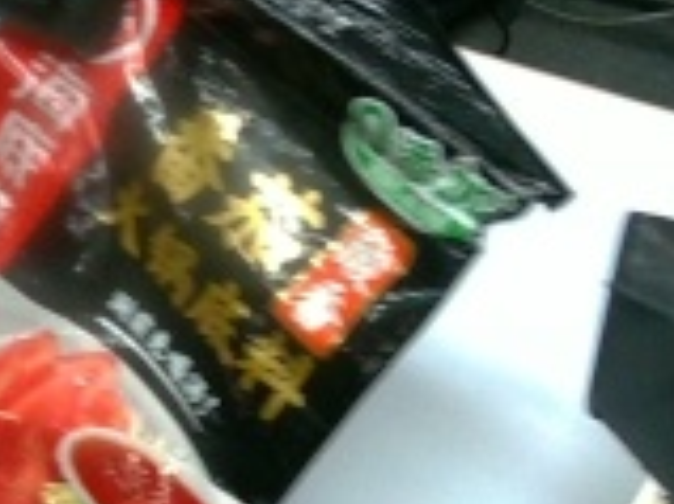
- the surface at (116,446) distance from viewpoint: 21.8 cm
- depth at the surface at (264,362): 20.9 cm
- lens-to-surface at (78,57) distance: 23.8 cm
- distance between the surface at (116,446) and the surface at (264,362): 4.4 cm
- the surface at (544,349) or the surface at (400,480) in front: The surface at (400,480)
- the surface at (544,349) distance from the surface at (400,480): 8.8 cm
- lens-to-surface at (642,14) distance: 208.8 cm
